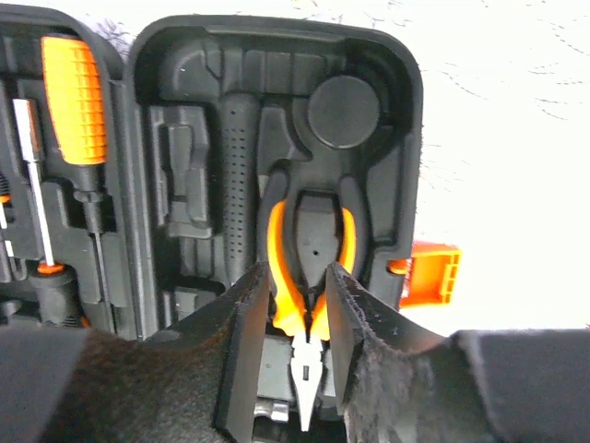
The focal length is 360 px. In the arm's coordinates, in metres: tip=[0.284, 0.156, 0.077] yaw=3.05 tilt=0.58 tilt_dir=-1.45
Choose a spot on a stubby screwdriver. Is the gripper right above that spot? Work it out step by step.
Stubby screwdriver: at (70, 71)
Spot straight below the gripper: (310, 230)
Offset right in the image ≈ -0.117 m
Offset up in the image ≈ 0.082 m
Image right, in the arm's axes = (cos(yaw), sin(yaw)) = (cos(3.05), sin(3.05)) = (-0.996, 0.091)
Image up, in the arm's axes = (-sin(yaw), cos(yaw)) = (-0.091, -0.996)
Move = offset right * image right + offset up * image up = -0.117 * (-0.996, 0.091) + 0.082 * (-0.091, -0.996) = (0.109, -0.092) m
Goal = tip + move = (0.284, 0.156) + (0.109, -0.092) = (0.393, 0.064) m
Distance to move = sqrt(0.109^2 + (-0.092)^2) = 0.143 m
Lined up (within 0.02 m)? 0.143 >= 0.02, so no
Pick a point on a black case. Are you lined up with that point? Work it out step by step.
Black case: at (181, 143)
Spot straight below the gripper: (310, 230)
Offset right in the image ≈ -0.070 m
Offset up in the image ≈ 0.046 m
Image right, in the arm's axes = (cos(yaw), sin(yaw)) = (cos(3.05), sin(3.05)) = (-0.996, 0.091)
Image up, in the arm's axes = (-sin(yaw), cos(yaw)) = (-0.091, -0.996)
Move = offset right * image right + offset up * image up = -0.070 * (-0.996, 0.091) + 0.046 * (-0.091, -0.996) = (0.066, -0.052) m
Goal = tip + move = (0.284, 0.156) + (0.066, -0.052) = (0.350, 0.104) m
Distance to move = sqrt(0.066^2 + (-0.052)^2) = 0.084 m
Lined up (within 0.02 m)? 0.084 >= 0.02, so no
